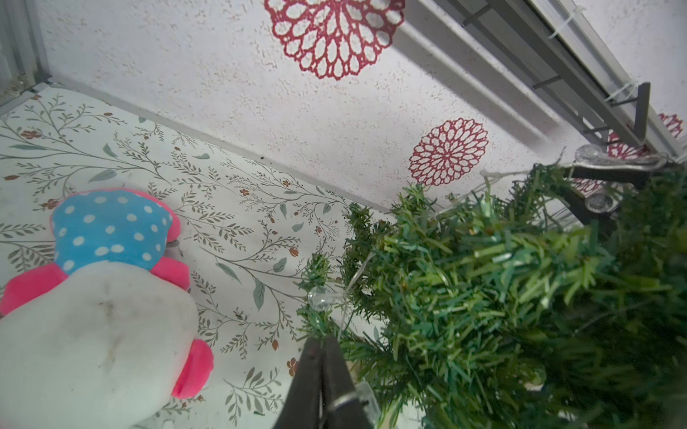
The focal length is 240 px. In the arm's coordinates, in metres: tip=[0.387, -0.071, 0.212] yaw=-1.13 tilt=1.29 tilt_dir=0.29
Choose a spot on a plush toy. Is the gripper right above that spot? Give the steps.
Plush toy: at (100, 316)
Spot straight below the gripper: (327, 347)
Offset right in the picture ≈ -0.110 m
Offset up in the picture ≈ 0.039 m
Picture right, in the arm's axes = (cos(yaw), sin(yaw)) = (cos(-1.13), sin(-1.13)) = (0.427, -0.904)
Picture up, in the arm's axes = (-sin(yaw), cos(yaw)) = (0.904, 0.427)
Move = offset right × picture right + offset up × picture up = -0.110 × (0.427, -0.904) + 0.039 × (0.904, 0.427) = (-0.012, 0.116) m
Goal = tip + move = (0.387, -0.071) + (-0.012, 0.116) = (0.375, 0.045) m
Distance to move = √((-0.012)² + 0.116²) = 0.117 m
Lined up (within 0.02 m)? 0.117 ≥ 0.02, so no
